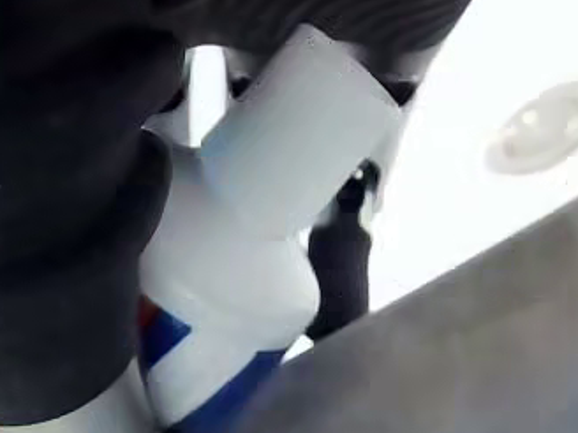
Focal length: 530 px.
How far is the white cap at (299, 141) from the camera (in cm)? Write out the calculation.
Physical span ≈ 2.0 cm
Edge pixels: (247, 93), (342, 182)
Span in the image = sqrt((342 - 247)^2 + (182 - 93)^2) = 130 px
Distance = focal length * physical span / span in the image = 530 * 2.0 / 130 = 8.2 cm
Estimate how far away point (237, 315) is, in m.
0.088
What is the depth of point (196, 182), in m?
0.082
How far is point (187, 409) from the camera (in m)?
0.098
